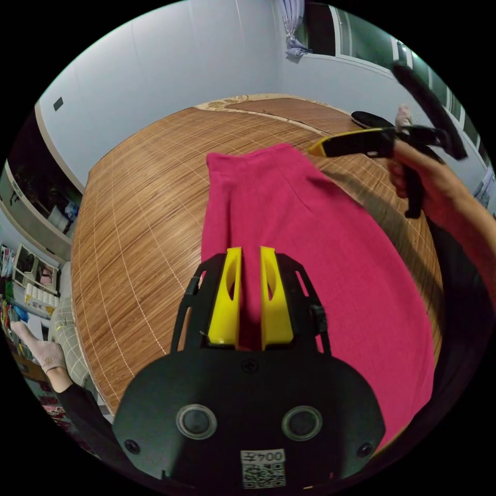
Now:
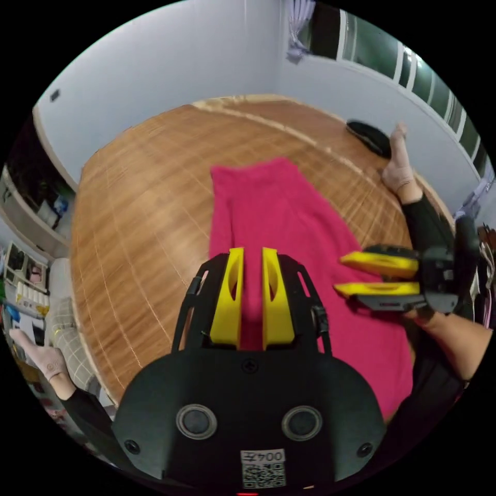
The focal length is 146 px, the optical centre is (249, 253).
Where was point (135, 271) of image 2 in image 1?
[127, 264]
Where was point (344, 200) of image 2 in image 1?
[354, 184]
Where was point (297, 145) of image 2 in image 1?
[300, 134]
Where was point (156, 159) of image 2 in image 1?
[157, 158]
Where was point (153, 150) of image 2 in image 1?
[155, 150]
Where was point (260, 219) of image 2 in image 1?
[258, 204]
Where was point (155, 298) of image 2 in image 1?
[144, 291]
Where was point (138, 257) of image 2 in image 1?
[131, 249]
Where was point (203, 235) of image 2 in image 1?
[196, 224]
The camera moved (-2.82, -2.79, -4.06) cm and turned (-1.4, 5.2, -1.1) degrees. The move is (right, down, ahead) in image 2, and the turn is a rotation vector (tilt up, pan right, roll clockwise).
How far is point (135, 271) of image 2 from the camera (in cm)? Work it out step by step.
In image 1: (127, 264)
Lens distortion: too large to triangulate
Depth ~ 26.1 cm
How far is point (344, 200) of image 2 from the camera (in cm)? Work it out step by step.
In image 1: (354, 184)
Lens distortion: too large to triangulate
Depth ~ 36.2 cm
